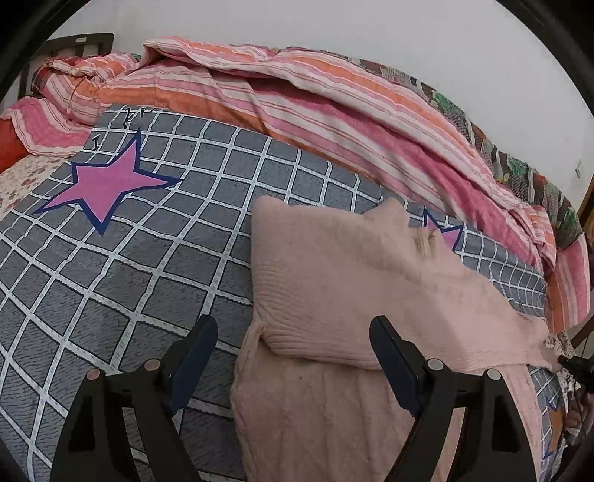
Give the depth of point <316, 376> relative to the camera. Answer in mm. The depth is 117 millimeters.
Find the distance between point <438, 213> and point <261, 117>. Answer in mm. I get 300 millimeters.
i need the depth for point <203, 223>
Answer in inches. The depth is 8.0 inches.
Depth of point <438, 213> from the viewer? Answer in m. 0.304 meters.
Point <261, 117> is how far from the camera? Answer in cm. Depth: 26.5 centimeters.
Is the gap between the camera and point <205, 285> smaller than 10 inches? yes
